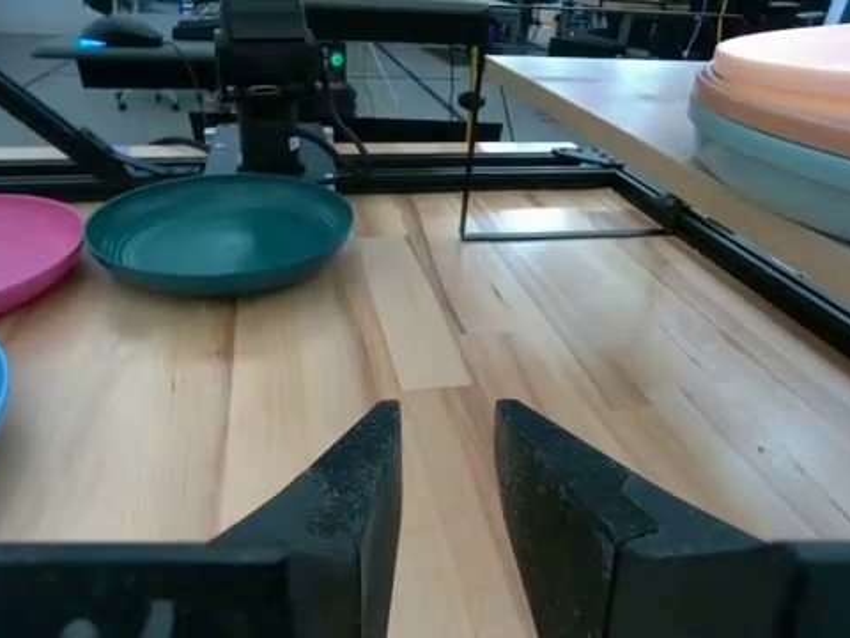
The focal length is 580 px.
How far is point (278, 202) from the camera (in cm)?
49.9
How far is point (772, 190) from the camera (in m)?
0.163
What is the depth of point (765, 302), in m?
0.420
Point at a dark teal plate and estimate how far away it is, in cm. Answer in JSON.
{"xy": [204, 236], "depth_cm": 46.5}
